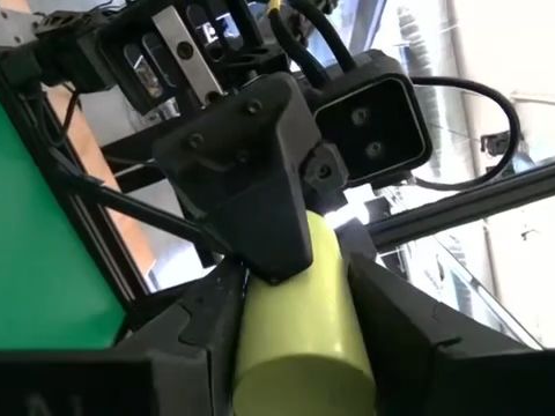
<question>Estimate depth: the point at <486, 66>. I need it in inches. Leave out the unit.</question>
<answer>130.6</answer>
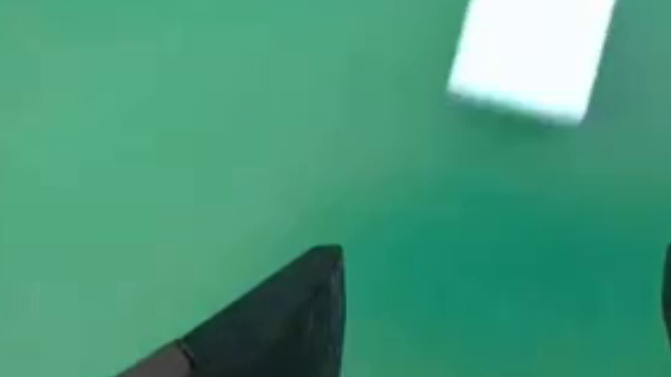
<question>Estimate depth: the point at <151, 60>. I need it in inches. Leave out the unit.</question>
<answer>7.8</answer>
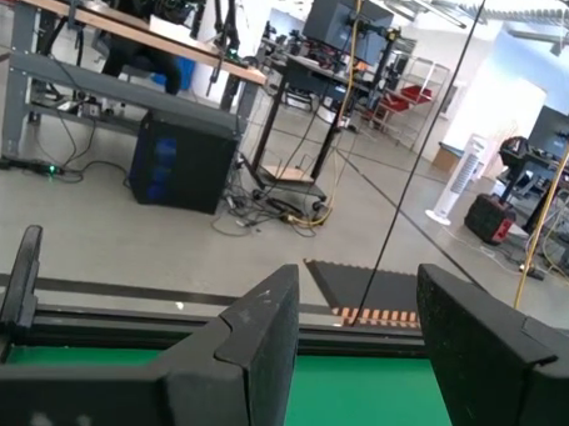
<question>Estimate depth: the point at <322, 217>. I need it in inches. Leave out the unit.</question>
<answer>118.6</answer>
